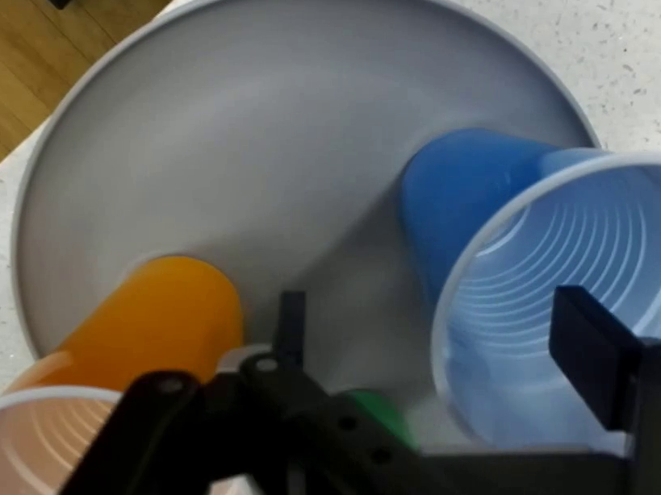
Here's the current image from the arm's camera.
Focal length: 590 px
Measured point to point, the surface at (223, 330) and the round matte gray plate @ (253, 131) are 8 centimetres apart.
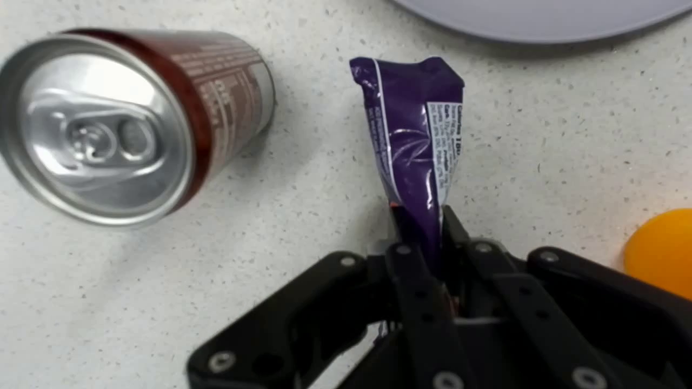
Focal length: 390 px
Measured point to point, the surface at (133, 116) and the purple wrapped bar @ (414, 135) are 9 centimetres apart.
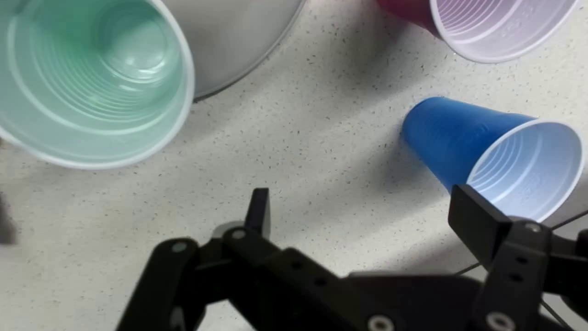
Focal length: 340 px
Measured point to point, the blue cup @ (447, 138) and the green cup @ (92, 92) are 25 centimetres apart.
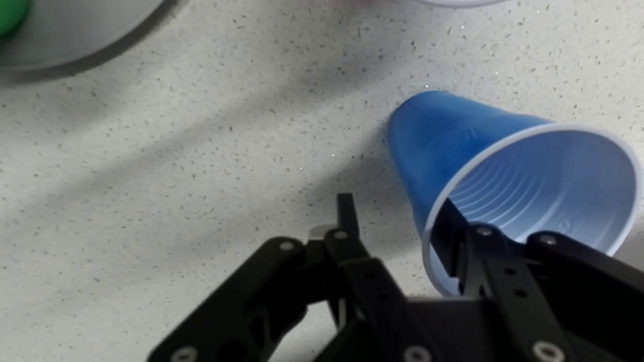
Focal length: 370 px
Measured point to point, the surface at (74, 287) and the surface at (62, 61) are 18 centimetres apart.
